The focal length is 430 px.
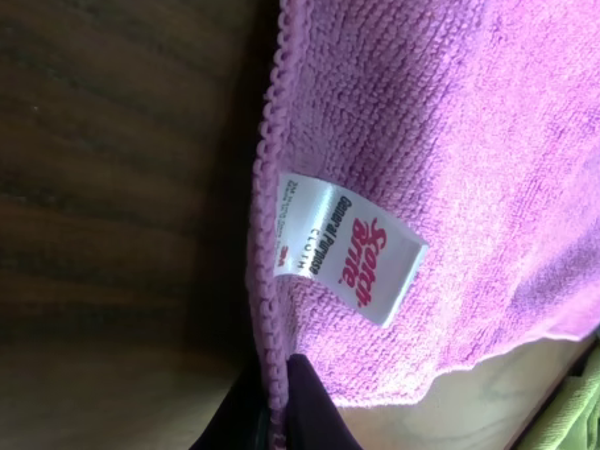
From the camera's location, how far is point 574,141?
0.528 ft

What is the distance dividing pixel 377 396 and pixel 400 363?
0.44 inches

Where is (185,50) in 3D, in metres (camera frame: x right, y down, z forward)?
(-0.016, -0.025, 0.060)

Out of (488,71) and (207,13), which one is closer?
(207,13)

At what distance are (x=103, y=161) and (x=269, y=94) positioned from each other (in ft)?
0.09

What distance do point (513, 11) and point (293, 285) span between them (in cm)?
8.7

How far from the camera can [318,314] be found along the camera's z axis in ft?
0.32

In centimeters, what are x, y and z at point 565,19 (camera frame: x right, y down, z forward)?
(7.7, -6.0, 12.8)

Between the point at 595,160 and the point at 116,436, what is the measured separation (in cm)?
20.1

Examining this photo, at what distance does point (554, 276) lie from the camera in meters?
0.20

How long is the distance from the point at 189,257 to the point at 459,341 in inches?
4.67

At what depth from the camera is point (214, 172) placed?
71 mm

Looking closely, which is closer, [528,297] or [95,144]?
[95,144]

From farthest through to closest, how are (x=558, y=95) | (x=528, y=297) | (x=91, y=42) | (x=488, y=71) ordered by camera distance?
(x=528, y=297) > (x=558, y=95) > (x=488, y=71) > (x=91, y=42)

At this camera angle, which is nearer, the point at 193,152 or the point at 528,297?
the point at 193,152

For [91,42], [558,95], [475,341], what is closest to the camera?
[91,42]

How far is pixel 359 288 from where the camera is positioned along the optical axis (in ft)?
0.28

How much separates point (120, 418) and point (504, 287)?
0.14 m

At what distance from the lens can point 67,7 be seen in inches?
1.93

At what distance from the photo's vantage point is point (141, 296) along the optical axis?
7.1 cm

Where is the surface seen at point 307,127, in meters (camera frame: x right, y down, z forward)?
(0.001, -0.018, 0.081)

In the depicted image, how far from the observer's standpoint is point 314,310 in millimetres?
97

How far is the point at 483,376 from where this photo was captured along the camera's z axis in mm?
224
